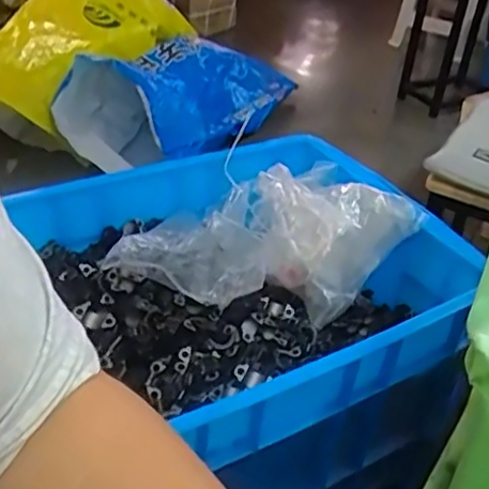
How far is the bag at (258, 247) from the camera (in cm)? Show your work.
Endpoints: (102, 265), (422, 214)
Physical size ~ 37.8 cm
Size in the image = sqrt((422 - 102)**2 + (265 - 214)**2) = 324 px
Focal length ~ 670 px
Distance = focal length * physical size / size in the image = 670 * 37.8 / 324 = 78.2 cm
